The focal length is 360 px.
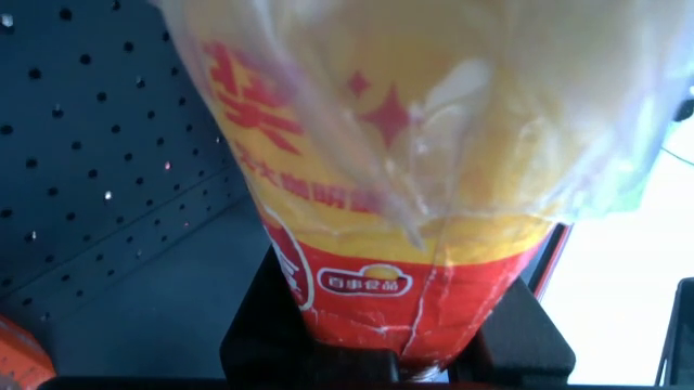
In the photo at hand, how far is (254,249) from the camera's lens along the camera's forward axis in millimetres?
380

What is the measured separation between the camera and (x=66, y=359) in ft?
0.948

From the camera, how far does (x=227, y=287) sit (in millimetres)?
353

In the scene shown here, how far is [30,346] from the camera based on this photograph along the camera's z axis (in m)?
0.260

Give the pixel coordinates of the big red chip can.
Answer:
[412, 163]

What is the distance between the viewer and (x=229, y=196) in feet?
1.263

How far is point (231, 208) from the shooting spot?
0.395 metres

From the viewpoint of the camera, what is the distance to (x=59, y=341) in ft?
0.960
